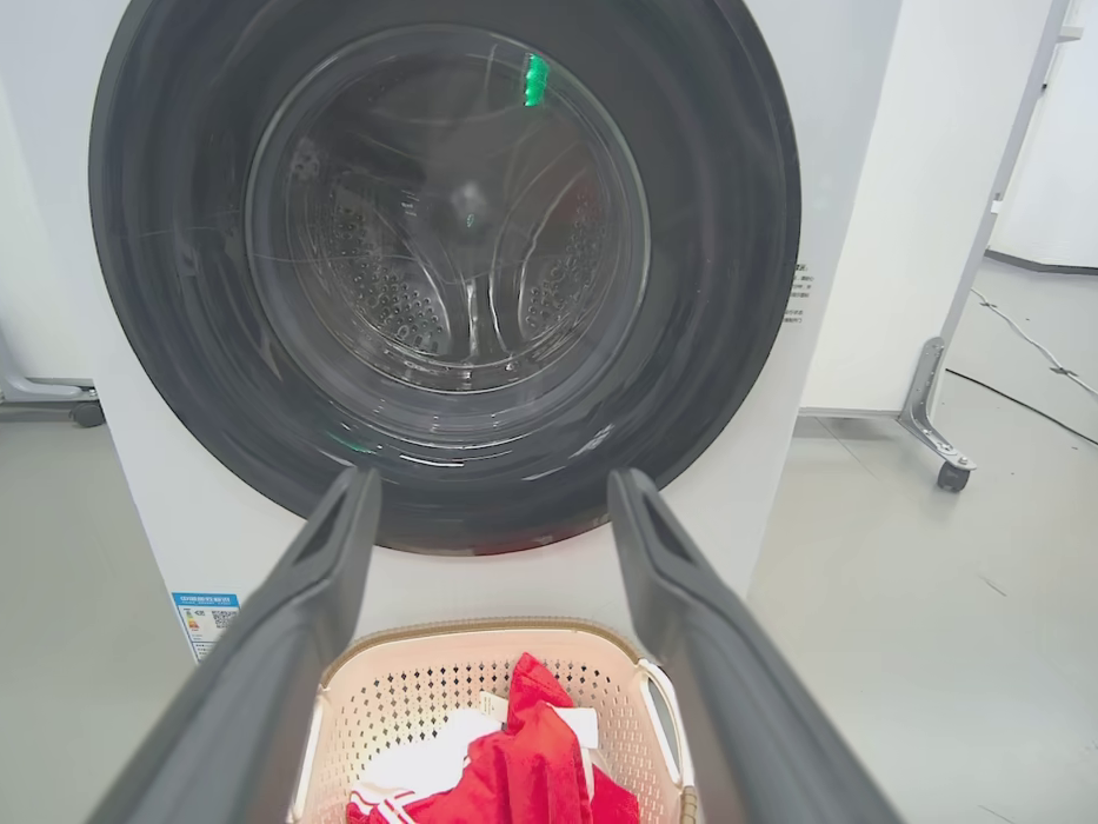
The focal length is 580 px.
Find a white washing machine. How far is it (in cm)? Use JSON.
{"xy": [444, 204], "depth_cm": 43.9}
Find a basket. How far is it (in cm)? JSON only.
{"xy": [413, 672], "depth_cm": 50.8}
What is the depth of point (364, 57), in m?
0.364
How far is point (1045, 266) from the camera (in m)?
2.623
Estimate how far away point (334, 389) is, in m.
0.472
